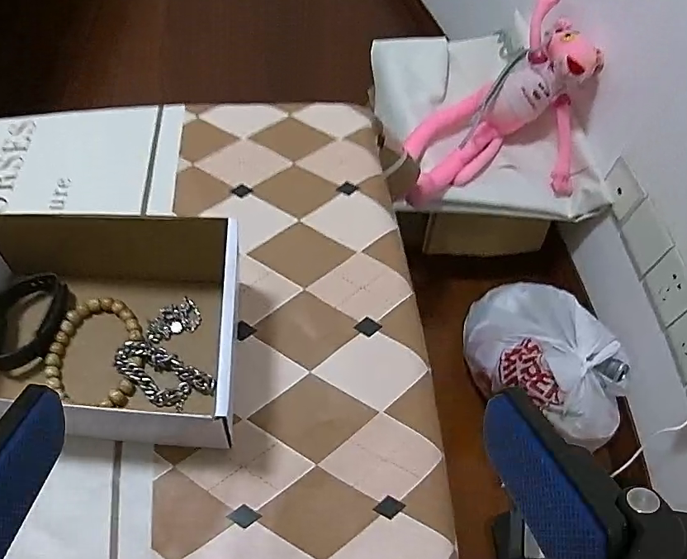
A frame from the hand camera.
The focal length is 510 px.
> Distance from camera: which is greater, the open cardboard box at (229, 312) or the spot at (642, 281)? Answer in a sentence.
That's the spot at (642, 281).
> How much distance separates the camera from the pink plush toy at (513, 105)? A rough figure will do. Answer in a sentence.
That's 77 cm.
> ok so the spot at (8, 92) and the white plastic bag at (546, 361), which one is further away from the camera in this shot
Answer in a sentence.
The spot at (8, 92) is the farther one.
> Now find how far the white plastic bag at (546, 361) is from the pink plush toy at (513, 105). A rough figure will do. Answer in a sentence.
The distance is about 42 cm.
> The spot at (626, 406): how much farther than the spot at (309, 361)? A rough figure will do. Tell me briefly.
Close to 41 cm.
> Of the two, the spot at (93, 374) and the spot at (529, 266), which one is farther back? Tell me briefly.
the spot at (529, 266)
